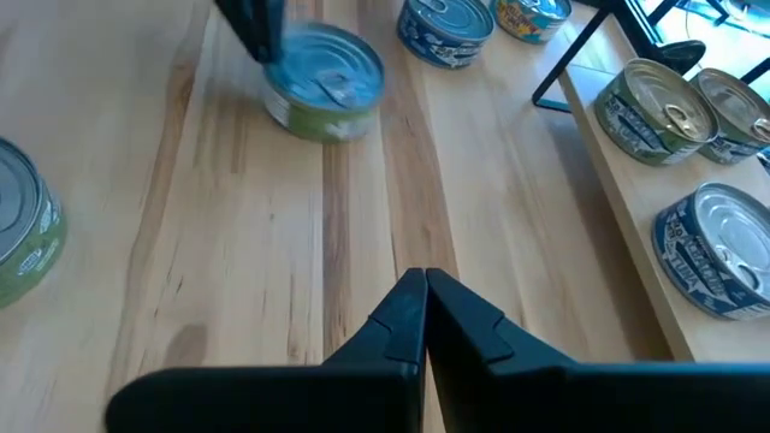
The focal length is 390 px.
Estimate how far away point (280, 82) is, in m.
0.246
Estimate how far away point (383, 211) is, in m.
0.260
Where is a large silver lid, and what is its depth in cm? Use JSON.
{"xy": [734, 217], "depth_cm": 25.2}
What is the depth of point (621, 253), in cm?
31.2
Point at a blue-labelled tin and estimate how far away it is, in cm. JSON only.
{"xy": [712, 229], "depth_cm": 23.9}
